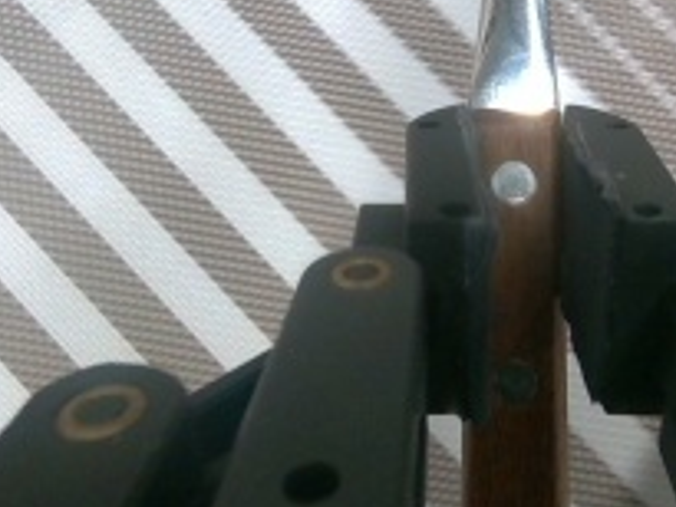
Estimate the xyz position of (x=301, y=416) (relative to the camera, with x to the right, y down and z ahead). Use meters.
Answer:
(-0.003, 0.014, 0.062)

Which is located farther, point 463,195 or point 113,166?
point 113,166

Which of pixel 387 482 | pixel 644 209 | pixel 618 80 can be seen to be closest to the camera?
pixel 387 482

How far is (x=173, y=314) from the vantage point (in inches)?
6.40

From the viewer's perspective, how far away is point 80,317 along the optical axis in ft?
0.542

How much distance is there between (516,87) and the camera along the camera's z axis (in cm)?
10.3

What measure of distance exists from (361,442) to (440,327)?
30mm

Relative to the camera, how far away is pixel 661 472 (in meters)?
0.144

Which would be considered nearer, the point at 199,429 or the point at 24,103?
the point at 199,429

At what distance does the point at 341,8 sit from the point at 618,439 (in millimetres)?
114

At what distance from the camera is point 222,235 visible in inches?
6.41

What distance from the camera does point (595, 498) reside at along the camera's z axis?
0.145 metres

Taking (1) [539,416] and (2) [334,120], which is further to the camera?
(2) [334,120]

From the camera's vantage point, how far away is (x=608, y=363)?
0.271ft

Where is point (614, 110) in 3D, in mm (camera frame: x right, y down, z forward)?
(63, -33, 154)

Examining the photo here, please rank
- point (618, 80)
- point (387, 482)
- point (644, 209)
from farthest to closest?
1. point (618, 80)
2. point (644, 209)
3. point (387, 482)

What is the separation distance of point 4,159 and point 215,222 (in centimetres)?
4.8

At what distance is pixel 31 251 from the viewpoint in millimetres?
168

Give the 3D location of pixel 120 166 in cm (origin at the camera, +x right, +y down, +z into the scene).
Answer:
(-4.6, -1.9, 16.7)

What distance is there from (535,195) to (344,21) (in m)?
0.083

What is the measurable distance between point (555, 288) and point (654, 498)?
7.5 centimetres

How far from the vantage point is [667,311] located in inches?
3.12

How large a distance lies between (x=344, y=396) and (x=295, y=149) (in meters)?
0.106
